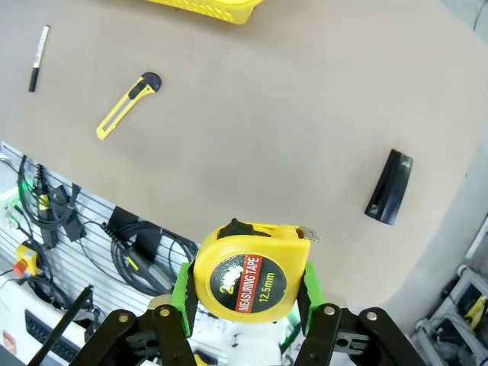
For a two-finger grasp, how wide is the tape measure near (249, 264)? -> 4.9 centimetres
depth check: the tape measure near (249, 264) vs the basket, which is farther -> The basket
